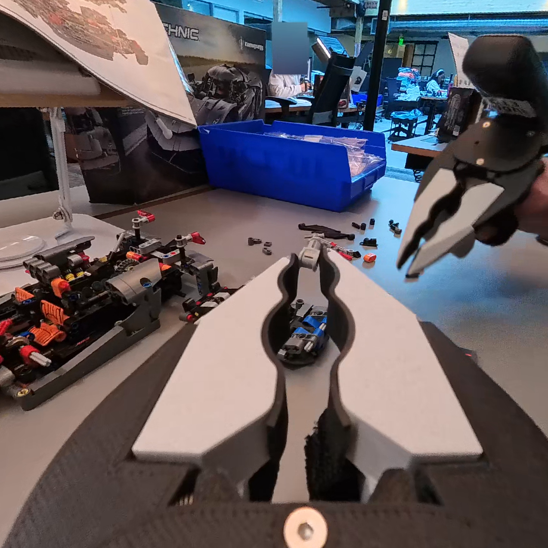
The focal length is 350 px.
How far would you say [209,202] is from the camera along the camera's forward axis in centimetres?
59.6

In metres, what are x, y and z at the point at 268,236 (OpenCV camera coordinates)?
(-0.003, -0.050, 0.473)

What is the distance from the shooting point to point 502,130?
29.2cm

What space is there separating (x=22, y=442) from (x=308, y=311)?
7.88 inches

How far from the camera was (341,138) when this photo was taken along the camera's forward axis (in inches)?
27.25

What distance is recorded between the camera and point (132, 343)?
27.8 centimetres

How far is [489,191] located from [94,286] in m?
0.329

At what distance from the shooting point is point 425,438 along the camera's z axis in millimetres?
61

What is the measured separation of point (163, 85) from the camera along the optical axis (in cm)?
42.2

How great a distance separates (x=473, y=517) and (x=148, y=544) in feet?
0.159

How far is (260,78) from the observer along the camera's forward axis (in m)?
0.753

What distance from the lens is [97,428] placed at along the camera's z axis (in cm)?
7.0

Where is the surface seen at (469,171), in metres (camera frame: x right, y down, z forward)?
(0.181, -0.093, 0.303)

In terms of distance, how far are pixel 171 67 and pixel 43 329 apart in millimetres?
342

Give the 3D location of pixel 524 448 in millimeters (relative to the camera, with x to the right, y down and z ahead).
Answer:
(46, 32, 58)

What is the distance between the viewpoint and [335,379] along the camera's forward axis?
0.250 feet
